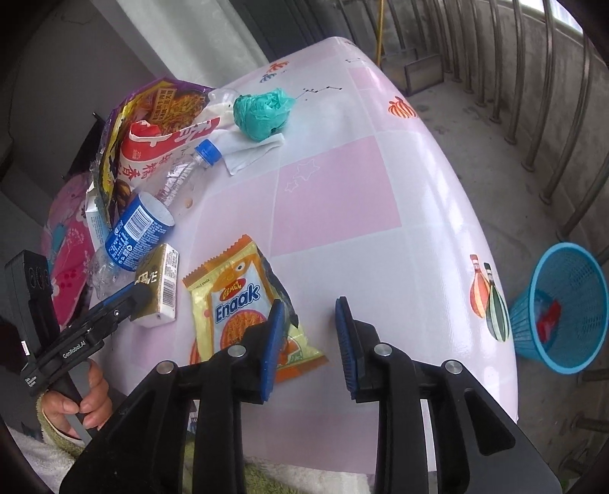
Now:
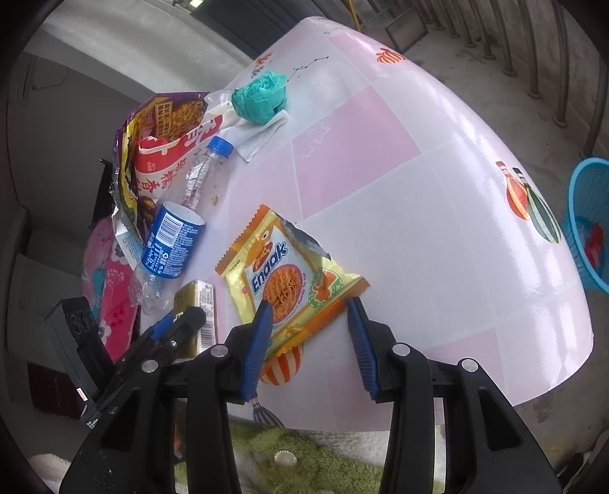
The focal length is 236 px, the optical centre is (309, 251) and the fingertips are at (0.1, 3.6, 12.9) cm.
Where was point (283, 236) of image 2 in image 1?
[258, 278]
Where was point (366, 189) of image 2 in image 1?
[339, 246]
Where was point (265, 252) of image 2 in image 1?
[236, 286]
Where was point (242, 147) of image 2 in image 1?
[230, 157]
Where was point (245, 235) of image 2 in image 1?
[220, 258]
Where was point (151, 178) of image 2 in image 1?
[133, 165]
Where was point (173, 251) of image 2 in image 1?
[137, 245]
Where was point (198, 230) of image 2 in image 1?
[166, 231]
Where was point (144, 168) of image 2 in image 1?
[130, 154]
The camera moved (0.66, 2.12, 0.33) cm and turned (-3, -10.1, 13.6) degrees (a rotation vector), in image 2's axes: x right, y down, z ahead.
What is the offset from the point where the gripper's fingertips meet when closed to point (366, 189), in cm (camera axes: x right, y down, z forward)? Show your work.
Match in image 1: (339, 246)
Lens distortion: too large to triangulate
Depth ≈ 13.6 cm
Right of the camera ≈ 3.5 cm
Down from the camera ≈ -3.7 cm
Offset = (right, down, depth) - fingertips = (3.5, -3.7, 13.6) - (0.1, 3.6, 12.9) = (3.4, -7.3, 0.7) cm
Would the fingertips close on that exact spot? no
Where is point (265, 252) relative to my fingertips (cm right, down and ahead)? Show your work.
Match in image 1: (236, 286)
Lens distortion: too large to triangulate
Depth ≈ 16.3 cm
Right of the camera = (x - centre x) × depth / focal length = (265 - 309) × 16.3 / 236 = -3.0 cm
Down from the camera = (y - centre y) × depth / focal length = (252 - 251) × 16.3 / 236 = 0.1 cm
Offset = (right, down, depth) - fingertips = (-3.0, 0.1, 16.3) - (0.1, 3.6, 12.9) = (-3.1, -3.5, 3.4) cm
Would the fingertips close on that exact spot? no
